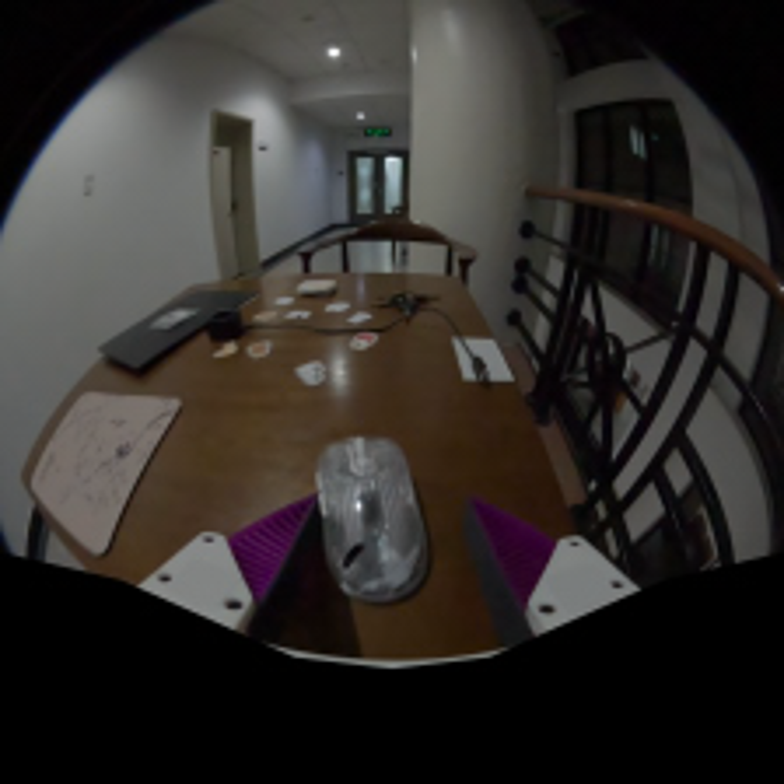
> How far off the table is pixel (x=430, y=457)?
0.0 centimetres
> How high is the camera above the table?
18.8 centimetres
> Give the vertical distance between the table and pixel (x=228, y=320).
2.9 centimetres
